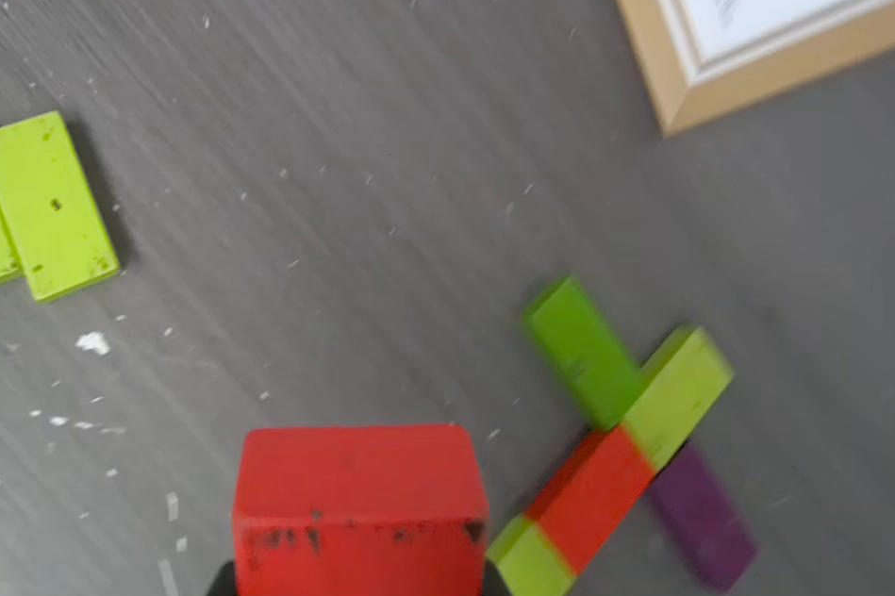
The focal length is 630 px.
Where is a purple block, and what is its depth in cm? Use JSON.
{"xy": [691, 501], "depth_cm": 27.9}
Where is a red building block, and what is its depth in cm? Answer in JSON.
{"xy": [590, 493], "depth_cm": 26.5}
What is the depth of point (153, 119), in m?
0.254
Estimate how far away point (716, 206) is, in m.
0.321
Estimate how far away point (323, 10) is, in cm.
28.2
